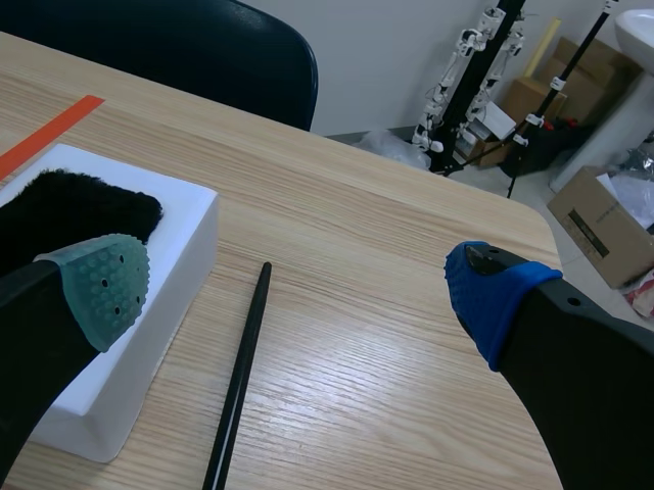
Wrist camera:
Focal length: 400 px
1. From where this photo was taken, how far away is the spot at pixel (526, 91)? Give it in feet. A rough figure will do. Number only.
6
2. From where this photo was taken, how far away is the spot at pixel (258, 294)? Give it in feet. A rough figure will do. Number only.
1
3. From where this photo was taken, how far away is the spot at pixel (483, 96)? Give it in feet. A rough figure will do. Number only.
5
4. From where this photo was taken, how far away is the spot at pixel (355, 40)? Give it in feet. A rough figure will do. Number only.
4
